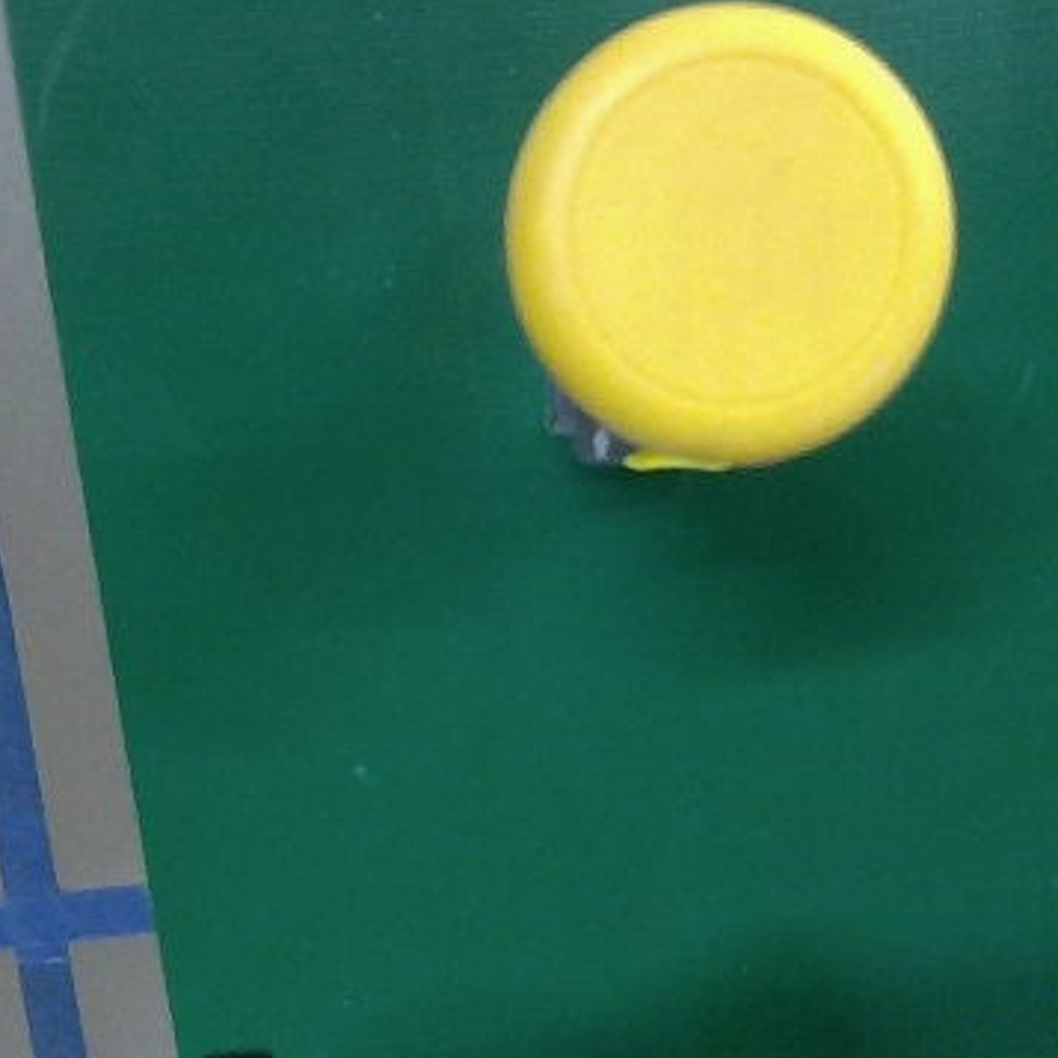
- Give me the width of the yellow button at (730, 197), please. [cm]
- 4.3 cm
